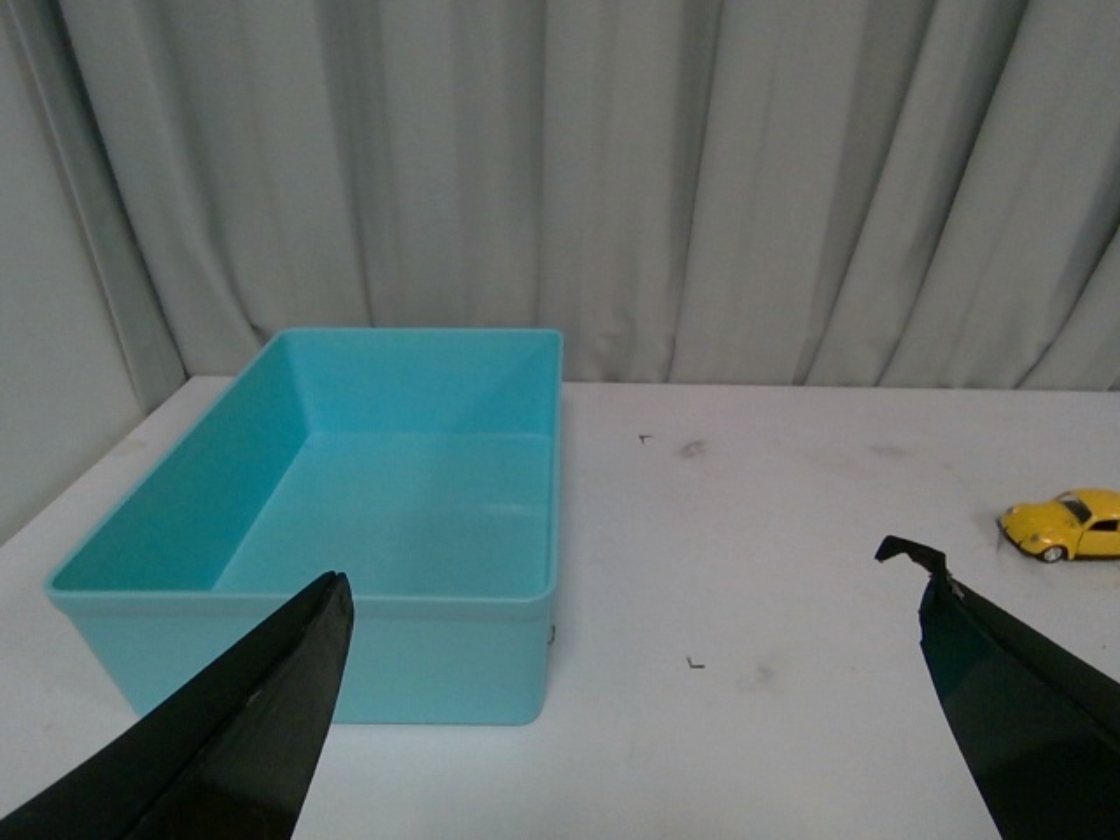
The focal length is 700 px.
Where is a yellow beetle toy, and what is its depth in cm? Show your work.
Location: (1063, 522)
Edges: (1058, 495), (1061, 558)
Size in pixels = √((1061 − 1058)² + (558 − 495)²) = 63 px
True size ≈ 4.4 cm
Depth = focal length × true size / size in pixels = 700 × 4.4 / 63 = 48.9 cm
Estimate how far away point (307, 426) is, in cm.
61.6
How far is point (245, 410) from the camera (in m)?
0.52
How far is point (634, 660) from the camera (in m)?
0.41
